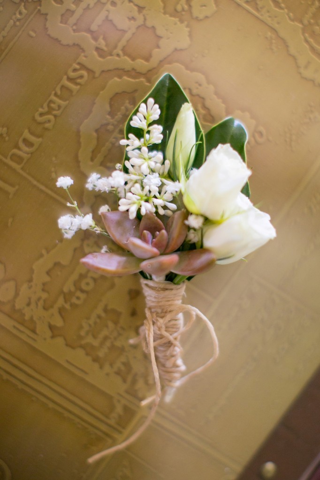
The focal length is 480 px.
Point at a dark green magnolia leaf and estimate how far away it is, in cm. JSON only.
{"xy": [168, 115], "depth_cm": 19.0}
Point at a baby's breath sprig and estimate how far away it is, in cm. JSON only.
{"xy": [75, 220], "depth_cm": 17.7}
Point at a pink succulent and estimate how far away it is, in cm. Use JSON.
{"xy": [148, 246], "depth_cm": 16.4}
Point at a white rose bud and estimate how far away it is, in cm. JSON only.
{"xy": [182, 140], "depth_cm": 17.6}
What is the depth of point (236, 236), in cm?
16.2
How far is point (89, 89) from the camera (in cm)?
21.7
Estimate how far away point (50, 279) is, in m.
0.22
